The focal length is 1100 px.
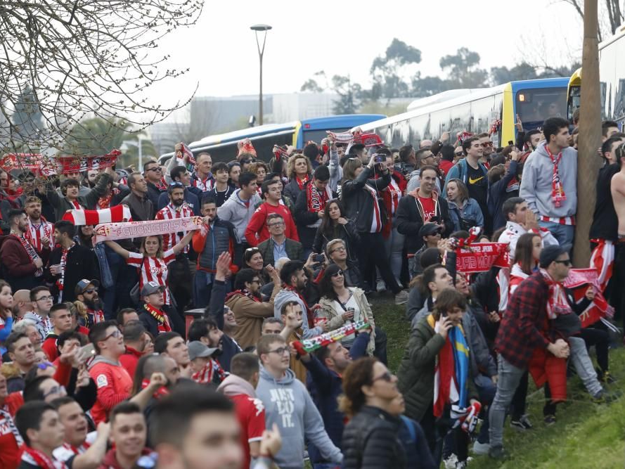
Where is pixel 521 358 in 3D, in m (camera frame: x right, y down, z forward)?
(1.78, 1.05, 9.34)

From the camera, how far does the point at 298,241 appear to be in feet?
46.3

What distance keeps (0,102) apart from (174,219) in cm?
274

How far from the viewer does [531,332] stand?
934cm

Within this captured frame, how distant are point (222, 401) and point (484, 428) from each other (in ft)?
21.7

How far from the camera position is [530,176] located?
11582mm

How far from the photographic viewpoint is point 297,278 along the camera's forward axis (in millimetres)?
11533

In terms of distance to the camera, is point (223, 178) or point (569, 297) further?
point (223, 178)

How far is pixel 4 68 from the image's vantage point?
39.4 feet

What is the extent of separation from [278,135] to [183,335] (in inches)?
773

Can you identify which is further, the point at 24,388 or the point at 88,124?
the point at 88,124

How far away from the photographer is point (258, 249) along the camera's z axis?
1272cm

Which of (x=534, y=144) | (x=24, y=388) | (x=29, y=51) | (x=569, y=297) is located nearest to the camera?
(x=24, y=388)

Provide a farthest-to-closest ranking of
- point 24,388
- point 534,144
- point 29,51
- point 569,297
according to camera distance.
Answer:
point 534,144, point 29,51, point 569,297, point 24,388

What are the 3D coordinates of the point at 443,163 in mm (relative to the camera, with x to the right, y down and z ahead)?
(2026, -1095, 16905)

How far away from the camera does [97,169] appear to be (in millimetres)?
16435

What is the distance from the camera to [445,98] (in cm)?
2916

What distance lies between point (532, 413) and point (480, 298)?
126 cm

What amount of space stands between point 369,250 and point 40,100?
5120mm

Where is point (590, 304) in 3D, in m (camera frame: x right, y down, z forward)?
(2.57, 0.65, 10.10)

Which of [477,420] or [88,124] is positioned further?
[88,124]

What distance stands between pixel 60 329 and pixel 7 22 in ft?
12.2

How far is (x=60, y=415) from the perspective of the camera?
690 cm
